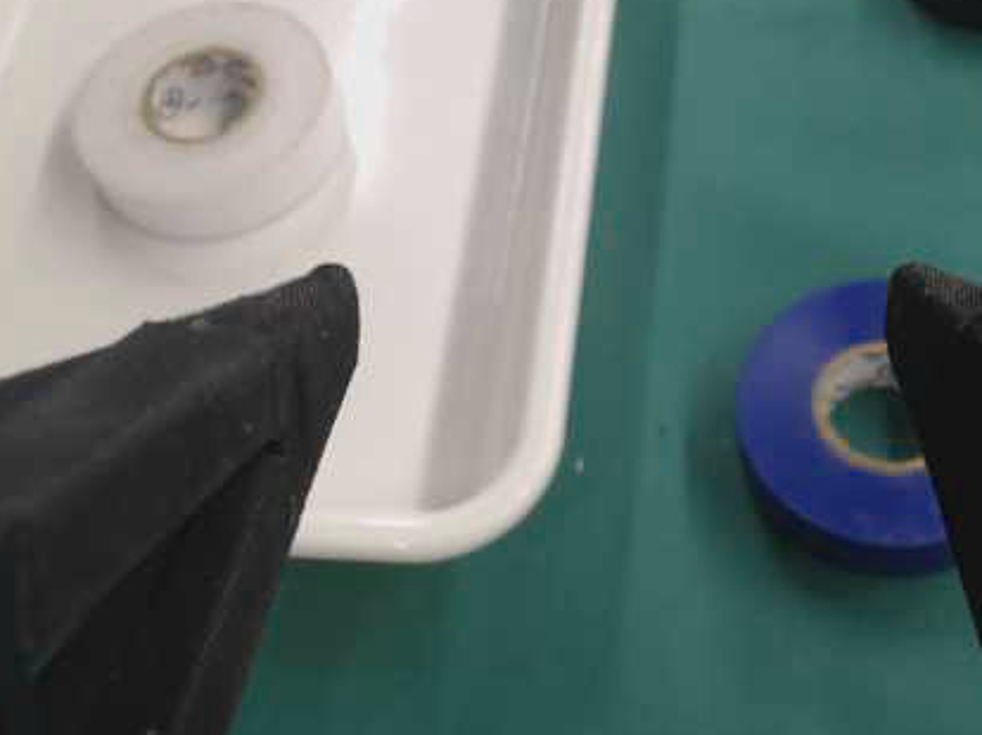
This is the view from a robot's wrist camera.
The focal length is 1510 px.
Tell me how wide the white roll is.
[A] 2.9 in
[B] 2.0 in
A
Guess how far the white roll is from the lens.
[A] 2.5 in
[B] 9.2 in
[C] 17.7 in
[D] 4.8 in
C
